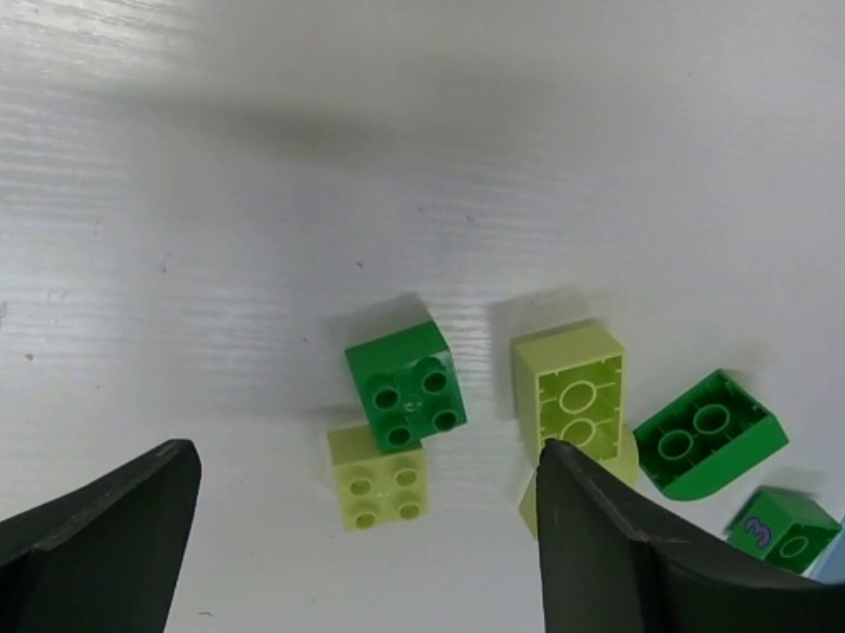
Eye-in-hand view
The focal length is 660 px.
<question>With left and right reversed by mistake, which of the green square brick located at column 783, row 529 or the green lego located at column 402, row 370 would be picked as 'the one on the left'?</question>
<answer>the green square brick</answer>
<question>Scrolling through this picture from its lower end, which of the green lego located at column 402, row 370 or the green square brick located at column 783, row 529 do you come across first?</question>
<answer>the green square brick</answer>
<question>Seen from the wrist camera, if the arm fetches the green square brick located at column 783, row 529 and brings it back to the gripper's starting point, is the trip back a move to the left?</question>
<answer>yes</answer>
